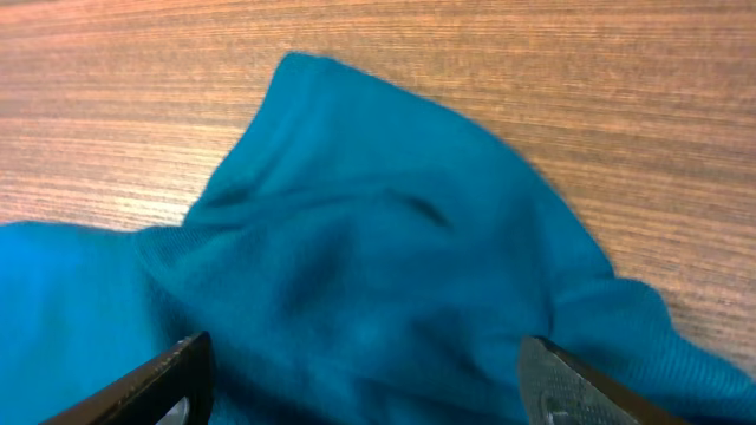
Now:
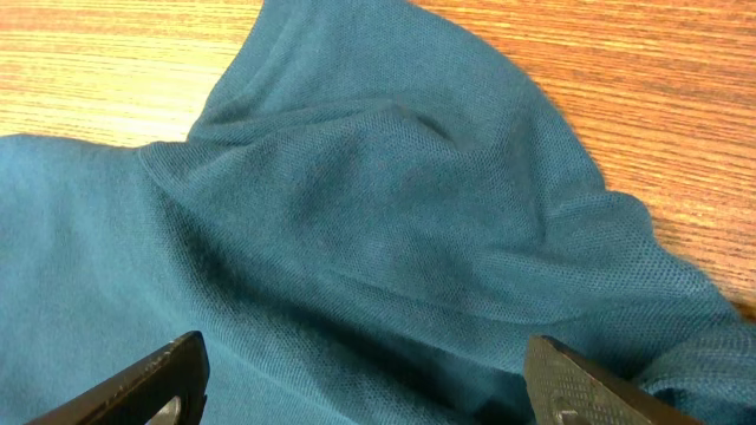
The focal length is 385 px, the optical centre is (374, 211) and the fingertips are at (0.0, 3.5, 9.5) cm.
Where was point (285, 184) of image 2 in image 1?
[274, 271]
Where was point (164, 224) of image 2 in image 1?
[149, 313]
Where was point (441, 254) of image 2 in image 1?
[439, 344]
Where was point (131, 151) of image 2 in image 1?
[126, 236]
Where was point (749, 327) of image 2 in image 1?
out of view
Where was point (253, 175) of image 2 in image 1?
[242, 261]
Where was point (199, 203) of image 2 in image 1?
[186, 291]
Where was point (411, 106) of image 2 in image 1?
[406, 189]
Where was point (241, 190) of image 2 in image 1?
[229, 277]
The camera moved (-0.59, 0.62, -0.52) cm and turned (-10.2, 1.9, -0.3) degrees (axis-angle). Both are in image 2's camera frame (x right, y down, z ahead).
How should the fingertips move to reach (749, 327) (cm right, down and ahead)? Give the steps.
Match in image 1: out of view, so can't triangulate
Estimated depth ~ 10.9 cm
Right of the camera = (x - centre x) * depth / focal length = (749 - 374) * 10.9 / 385 = 10.6 cm
Down from the camera = (y - centre y) * depth / focal length = (327 - 211) * 10.9 / 385 = 3.3 cm
From the fingertips = (right, down, depth) - fingertips = (10.6, 3.3, 10.9) - (0.0, 3.5, 9.5) = (10.6, -0.2, 1.4) cm
Between the fingers? no
